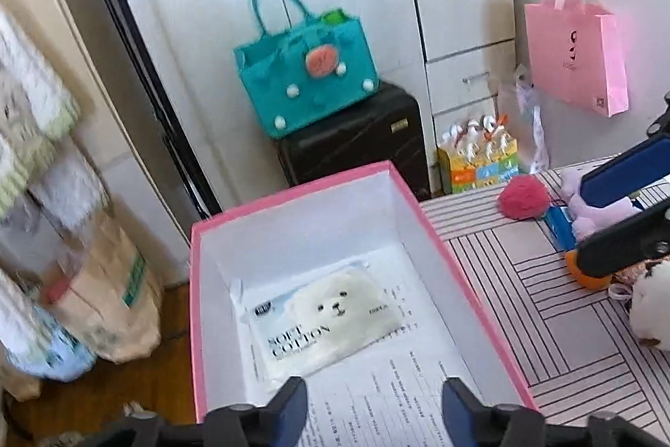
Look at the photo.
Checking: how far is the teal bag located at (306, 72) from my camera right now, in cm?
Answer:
88.6 centimeters
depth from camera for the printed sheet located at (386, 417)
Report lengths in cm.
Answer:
36.0 centimeters
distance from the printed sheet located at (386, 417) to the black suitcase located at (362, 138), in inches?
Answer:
31.1 inches
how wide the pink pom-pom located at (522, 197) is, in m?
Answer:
0.054 meters
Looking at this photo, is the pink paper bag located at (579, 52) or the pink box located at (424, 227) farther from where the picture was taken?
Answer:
The pink paper bag
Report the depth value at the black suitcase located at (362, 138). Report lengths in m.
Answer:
1.006 meters
